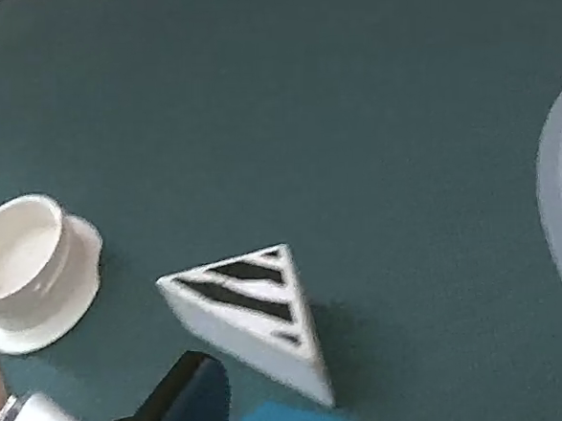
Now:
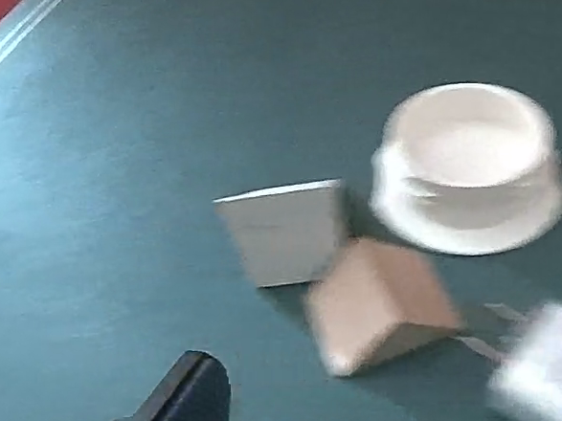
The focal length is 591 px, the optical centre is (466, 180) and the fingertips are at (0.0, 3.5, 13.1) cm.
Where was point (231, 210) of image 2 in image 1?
out of view
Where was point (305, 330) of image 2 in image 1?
out of view
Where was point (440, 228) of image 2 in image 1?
[3, 333]
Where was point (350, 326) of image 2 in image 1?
out of view
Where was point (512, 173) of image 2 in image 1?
[31, 278]
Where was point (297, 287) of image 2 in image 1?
out of view
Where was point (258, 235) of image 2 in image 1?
out of view
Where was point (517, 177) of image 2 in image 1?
[33, 281]
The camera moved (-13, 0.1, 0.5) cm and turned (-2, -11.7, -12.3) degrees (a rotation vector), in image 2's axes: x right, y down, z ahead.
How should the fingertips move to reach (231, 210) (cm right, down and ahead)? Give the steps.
Match in image 1: out of view, so can't triangulate
Depth ≈ 14.9 cm
Right of the camera ≈ -6.3 cm
Down from the camera ≈ 0.8 cm
Offset = (right, down, depth) - fingertips = (-6.3, 0.8, 14.9) - (0.0, 3.5, 13.1) = (-6.3, -2.7, 1.8) cm
Between the fingers? no
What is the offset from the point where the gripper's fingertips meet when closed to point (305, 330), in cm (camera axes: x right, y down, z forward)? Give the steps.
Match in image 1: out of view, so can't triangulate
Depth ≈ 16.3 cm
Right of the camera ≈ -4.7 cm
Down from the camera ≈ 4.3 cm
Offset = (right, down, depth) - fingertips = (-4.7, 4.3, 16.3) - (0.0, 3.5, 13.1) = (-4.7, 0.8, 3.2) cm
Between the fingers? no
